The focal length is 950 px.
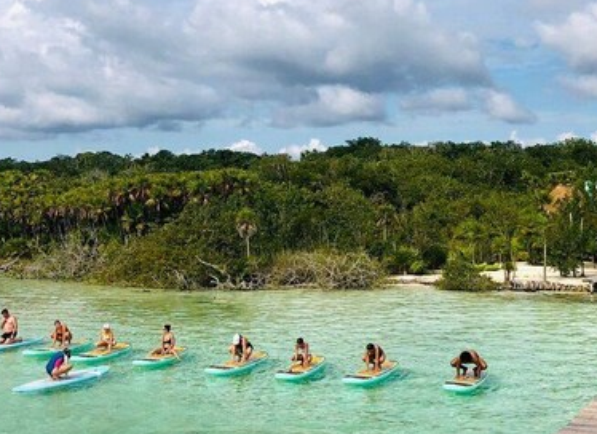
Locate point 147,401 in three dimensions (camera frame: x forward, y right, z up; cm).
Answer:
(1846, -284, -348)

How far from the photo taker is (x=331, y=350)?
23.0 metres

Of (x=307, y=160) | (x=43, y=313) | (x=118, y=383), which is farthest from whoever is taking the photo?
(x=307, y=160)

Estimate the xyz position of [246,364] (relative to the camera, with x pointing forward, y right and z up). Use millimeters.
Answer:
(20500, -1086, -3116)

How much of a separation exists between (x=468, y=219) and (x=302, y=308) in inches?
512

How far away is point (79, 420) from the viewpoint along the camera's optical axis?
17.2 meters

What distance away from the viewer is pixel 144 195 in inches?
1767

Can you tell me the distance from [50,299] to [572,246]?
63.3 feet

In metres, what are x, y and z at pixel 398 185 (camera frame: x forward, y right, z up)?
(54.37, 5.75, 1.79)

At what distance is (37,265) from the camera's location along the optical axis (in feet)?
138

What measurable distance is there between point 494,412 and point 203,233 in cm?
2170

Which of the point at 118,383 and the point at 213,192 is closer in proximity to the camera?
the point at 118,383

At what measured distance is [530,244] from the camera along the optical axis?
3907 cm

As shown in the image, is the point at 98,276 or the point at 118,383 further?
the point at 98,276

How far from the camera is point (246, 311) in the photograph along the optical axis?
3032 centimetres

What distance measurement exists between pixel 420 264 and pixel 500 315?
1082cm

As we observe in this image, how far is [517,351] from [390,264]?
16581mm

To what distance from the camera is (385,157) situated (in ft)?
242

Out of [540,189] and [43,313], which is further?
[540,189]

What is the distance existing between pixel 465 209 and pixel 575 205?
559cm

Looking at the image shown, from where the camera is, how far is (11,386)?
66.3 feet

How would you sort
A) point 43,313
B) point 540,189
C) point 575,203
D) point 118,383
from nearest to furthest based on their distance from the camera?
point 118,383, point 43,313, point 575,203, point 540,189

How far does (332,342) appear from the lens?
24.2 meters
